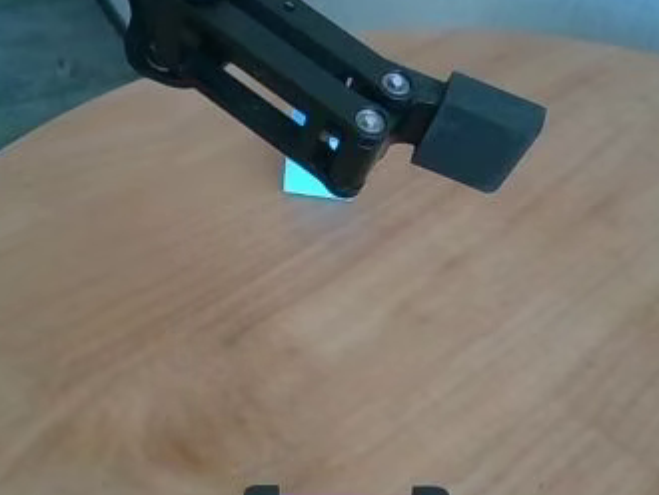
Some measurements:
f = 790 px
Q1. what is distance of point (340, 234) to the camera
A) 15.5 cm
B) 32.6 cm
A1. B

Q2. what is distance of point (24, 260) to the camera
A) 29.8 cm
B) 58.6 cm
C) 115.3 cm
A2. A

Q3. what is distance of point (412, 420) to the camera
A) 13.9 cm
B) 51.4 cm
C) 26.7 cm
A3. C

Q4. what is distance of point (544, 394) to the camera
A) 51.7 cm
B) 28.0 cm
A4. B

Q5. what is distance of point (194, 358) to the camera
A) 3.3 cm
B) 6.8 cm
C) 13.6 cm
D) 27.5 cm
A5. D

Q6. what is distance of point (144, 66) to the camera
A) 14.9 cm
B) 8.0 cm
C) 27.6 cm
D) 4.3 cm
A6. A

